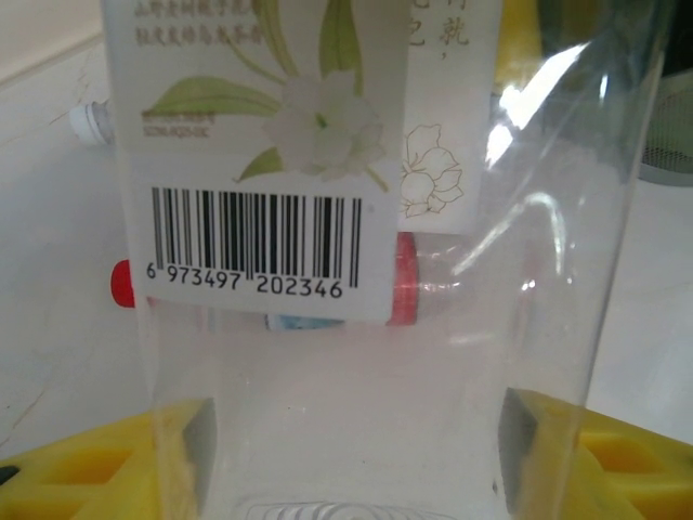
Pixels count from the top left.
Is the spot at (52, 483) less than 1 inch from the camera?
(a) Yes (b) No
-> b
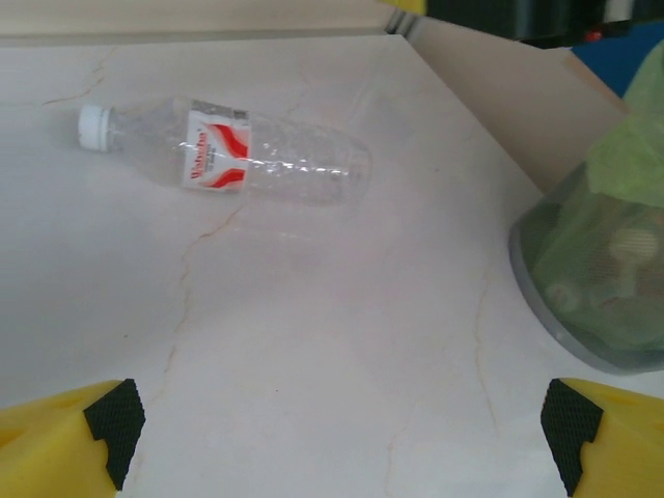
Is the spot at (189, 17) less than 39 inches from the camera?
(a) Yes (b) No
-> a
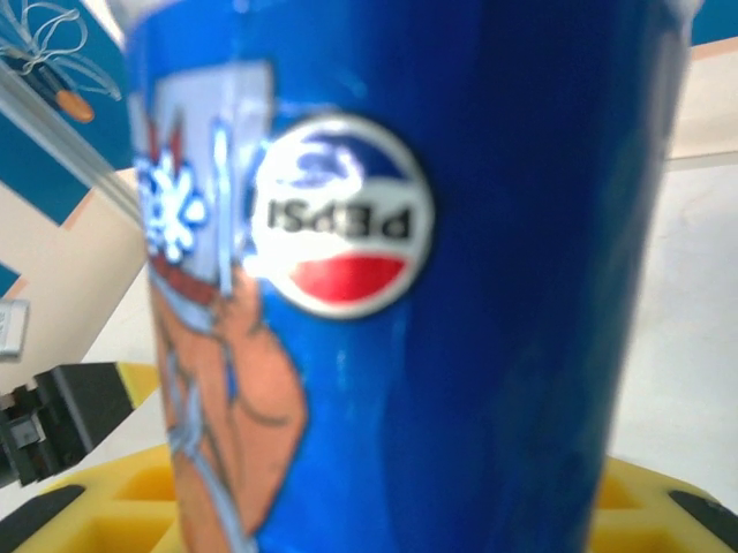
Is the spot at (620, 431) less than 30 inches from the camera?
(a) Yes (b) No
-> a
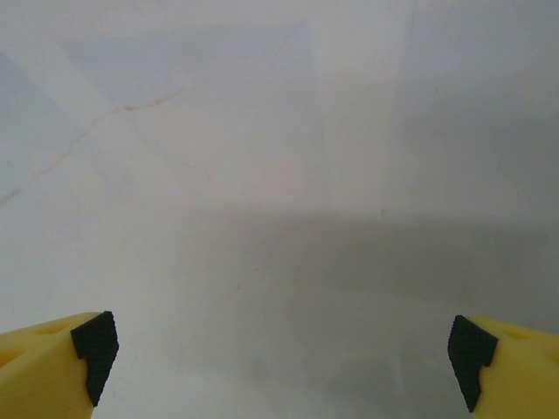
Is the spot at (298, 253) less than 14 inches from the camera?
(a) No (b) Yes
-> b
